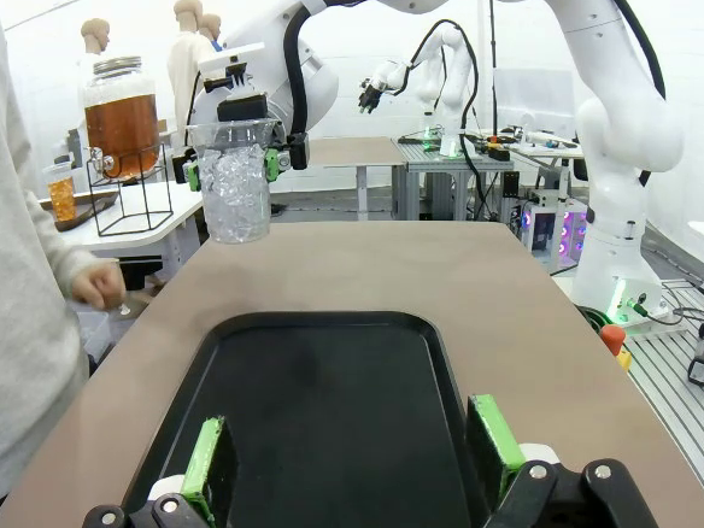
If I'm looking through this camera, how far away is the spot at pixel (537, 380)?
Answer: 410 millimeters
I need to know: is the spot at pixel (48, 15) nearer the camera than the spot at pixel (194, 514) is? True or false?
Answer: false
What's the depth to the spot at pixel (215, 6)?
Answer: 3373 millimeters
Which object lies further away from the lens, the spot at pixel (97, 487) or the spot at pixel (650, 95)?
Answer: the spot at pixel (650, 95)
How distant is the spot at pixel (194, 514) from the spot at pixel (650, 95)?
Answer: 718 millimeters
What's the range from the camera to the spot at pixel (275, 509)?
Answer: 280 millimeters
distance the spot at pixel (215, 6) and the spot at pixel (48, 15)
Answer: 1998 millimeters
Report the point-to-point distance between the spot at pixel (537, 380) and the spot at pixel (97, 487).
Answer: 428 millimeters
